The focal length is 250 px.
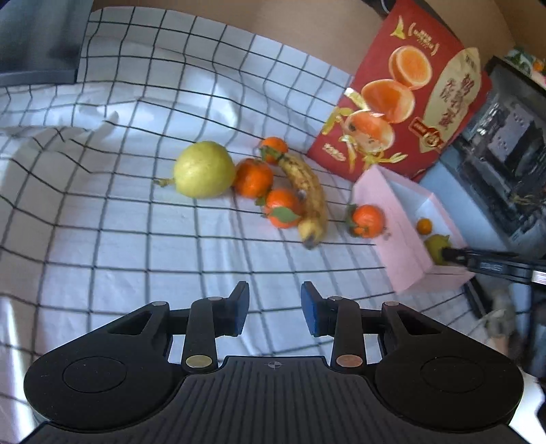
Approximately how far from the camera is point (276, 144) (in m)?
0.35

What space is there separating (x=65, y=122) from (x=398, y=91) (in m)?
0.47

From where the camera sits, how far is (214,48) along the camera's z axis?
306 mm

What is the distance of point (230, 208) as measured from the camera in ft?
0.91

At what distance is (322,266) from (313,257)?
0.56 inches

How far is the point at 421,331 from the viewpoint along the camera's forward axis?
69mm

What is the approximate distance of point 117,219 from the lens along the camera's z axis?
0.20 m

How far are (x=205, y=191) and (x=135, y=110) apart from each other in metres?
0.15

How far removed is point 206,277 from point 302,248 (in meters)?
0.12

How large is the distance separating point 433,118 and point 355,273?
305 mm

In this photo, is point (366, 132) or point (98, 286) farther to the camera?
point (366, 132)

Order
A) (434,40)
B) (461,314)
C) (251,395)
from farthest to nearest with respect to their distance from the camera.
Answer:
(461,314)
(434,40)
(251,395)

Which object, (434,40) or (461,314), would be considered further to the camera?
(461,314)

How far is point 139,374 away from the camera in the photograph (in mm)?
51

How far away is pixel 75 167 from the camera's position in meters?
0.20

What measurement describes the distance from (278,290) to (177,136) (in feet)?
0.74

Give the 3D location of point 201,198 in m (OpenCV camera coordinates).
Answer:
(-0.078, -0.028, 0.267)

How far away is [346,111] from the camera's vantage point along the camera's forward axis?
37.0cm

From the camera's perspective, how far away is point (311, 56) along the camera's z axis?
13.65 inches

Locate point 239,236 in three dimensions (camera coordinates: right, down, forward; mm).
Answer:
(-34, 11, 256)

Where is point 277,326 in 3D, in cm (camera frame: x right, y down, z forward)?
(0.3, 8.7, 20.7)

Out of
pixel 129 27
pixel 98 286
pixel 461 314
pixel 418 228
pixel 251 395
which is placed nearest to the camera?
pixel 251 395

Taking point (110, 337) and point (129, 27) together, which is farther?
point (129, 27)
